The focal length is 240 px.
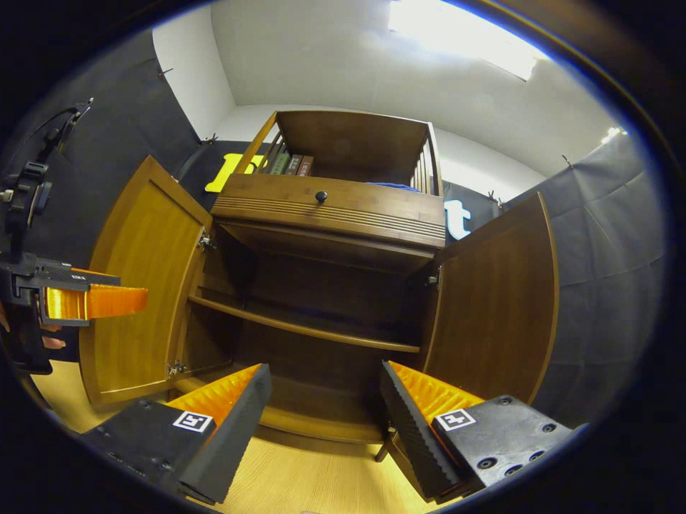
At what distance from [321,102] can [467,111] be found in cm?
154.3

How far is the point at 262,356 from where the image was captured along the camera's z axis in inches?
27.53

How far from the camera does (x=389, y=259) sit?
0.568m

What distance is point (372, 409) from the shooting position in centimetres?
58.3

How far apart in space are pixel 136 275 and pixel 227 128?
226.7 cm

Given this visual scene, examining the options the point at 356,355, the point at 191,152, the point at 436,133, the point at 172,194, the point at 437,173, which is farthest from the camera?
the point at 436,133

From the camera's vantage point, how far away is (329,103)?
196.1 centimetres

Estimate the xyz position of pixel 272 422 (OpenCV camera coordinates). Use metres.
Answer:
(-0.164, 0.468, 0.410)

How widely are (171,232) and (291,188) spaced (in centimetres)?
30.0

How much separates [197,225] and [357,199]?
37.2cm

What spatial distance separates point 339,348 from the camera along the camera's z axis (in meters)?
0.723

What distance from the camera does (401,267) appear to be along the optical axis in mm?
629

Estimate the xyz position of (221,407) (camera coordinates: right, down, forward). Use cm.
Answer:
(-5.6, 8.2, 7.5)

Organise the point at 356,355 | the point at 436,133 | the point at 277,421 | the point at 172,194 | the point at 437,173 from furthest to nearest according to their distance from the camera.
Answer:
the point at 436,133 → the point at 356,355 → the point at 437,173 → the point at 277,421 → the point at 172,194

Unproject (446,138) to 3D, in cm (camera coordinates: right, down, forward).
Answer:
(111.7, -140.1, 193.6)

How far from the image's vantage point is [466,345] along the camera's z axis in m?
0.288

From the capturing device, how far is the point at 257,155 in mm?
1049

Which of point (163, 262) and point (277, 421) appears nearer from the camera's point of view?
point (163, 262)

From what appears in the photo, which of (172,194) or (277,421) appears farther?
(277,421)

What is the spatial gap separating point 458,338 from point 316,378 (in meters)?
0.560

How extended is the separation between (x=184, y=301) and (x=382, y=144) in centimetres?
90.1

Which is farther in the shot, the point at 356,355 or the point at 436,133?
the point at 436,133

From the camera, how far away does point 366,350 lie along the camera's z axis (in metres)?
0.725
